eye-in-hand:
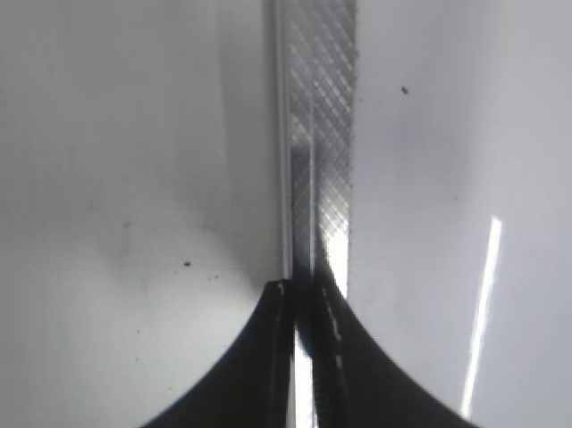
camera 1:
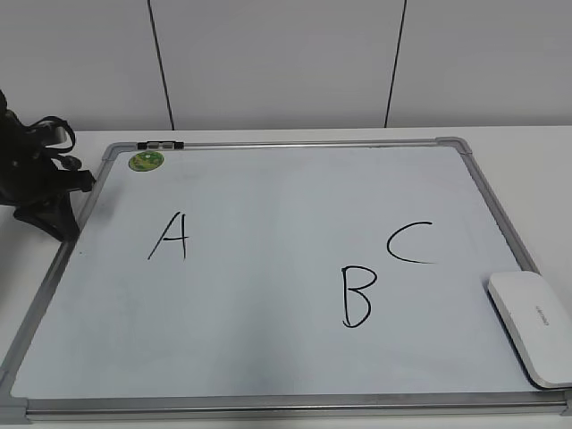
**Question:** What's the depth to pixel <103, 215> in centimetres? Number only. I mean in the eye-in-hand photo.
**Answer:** 10.6

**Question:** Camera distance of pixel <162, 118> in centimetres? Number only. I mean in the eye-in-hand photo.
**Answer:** 10.0

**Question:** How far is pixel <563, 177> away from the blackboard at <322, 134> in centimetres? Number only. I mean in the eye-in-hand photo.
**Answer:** 6.9

